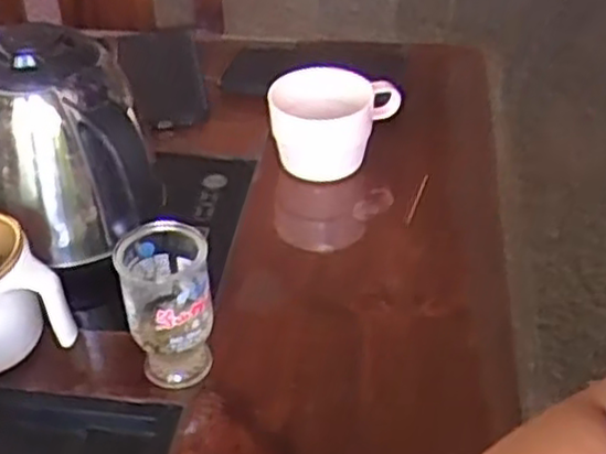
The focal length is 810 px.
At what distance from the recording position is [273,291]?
0.534 m

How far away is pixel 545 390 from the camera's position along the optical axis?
1489 millimetres

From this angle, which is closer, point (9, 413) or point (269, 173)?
point (9, 413)

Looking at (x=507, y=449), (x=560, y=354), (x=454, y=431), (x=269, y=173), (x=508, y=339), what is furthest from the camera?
(x=560, y=354)

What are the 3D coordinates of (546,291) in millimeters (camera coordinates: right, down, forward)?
(494, 131, 1654)

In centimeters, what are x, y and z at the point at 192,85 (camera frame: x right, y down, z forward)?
(-10.2, -13.2, 74.8)

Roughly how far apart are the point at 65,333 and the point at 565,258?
1438mm

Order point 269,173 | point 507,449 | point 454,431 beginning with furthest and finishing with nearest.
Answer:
point 269,173 → point 454,431 → point 507,449

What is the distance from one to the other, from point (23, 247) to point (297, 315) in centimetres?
17.3

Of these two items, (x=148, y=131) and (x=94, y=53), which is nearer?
(x=94, y=53)

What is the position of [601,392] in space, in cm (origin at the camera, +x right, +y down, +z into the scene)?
(14.0, 7.8, 38.4)

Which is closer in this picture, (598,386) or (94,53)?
(598,386)

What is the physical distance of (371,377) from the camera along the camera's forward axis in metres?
0.485

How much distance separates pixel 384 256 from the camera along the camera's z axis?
571 mm

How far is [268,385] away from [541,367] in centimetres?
115.9

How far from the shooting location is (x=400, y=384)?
0.483 m

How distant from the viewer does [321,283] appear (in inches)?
21.41

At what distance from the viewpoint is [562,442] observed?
354 mm

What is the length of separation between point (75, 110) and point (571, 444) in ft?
1.076

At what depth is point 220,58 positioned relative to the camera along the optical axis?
0.819 m

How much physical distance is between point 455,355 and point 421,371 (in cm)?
2.4

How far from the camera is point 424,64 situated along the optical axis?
2.414 ft

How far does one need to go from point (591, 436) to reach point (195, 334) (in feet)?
0.684
